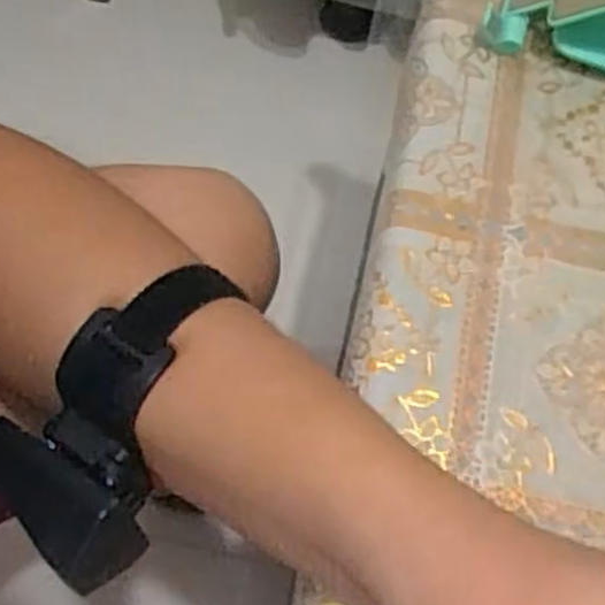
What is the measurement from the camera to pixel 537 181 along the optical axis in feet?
1.339

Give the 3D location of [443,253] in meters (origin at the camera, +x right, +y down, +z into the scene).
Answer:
(0.062, -0.022, 0.390)

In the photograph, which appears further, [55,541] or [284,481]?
[55,541]

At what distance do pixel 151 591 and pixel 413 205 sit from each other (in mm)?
564

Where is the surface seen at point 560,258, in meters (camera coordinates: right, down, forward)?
(0.113, -0.020, 0.394)

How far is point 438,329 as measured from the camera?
375 millimetres

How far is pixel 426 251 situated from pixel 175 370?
0.141 m

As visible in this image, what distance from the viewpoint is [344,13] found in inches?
40.96

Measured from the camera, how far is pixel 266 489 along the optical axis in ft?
0.903

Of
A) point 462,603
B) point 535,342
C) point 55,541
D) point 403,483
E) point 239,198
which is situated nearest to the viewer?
point 462,603

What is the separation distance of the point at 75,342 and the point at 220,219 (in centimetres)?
14.7

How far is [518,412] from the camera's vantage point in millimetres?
364

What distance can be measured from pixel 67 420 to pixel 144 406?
3.7 cm

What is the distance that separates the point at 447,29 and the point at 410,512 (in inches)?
10.54

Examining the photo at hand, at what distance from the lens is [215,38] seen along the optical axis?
1088 mm

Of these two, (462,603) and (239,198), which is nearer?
(462,603)

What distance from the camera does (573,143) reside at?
1.368ft

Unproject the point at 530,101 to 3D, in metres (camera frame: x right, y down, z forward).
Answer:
(0.110, -0.097, 0.425)

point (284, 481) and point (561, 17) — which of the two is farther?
point (561, 17)

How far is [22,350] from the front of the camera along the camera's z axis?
0.328m

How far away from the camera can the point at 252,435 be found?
0.907ft

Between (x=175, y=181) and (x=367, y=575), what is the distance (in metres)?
0.245

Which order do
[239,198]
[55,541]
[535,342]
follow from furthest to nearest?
[239,198], [535,342], [55,541]
